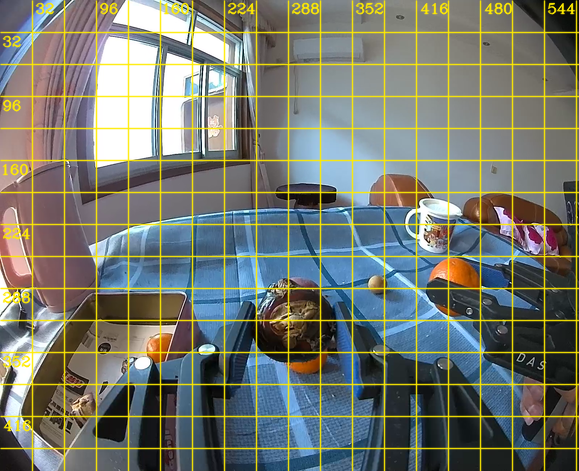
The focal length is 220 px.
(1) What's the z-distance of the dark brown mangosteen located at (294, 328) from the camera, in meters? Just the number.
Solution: 0.10
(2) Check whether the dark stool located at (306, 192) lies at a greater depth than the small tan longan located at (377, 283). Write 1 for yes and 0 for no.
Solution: 1
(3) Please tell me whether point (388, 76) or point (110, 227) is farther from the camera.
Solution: point (388, 76)
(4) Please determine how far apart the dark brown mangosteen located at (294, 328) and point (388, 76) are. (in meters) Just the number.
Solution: 2.81
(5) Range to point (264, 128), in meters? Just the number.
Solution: 2.40
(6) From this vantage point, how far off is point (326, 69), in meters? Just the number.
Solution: 1.91
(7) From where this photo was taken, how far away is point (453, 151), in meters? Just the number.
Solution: 1.91
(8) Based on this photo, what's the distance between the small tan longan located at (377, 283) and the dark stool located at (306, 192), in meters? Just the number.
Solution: 1.88
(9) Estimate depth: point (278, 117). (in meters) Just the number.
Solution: 2.31
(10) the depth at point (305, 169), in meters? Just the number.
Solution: 2.51
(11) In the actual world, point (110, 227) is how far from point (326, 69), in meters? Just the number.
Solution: 2.58
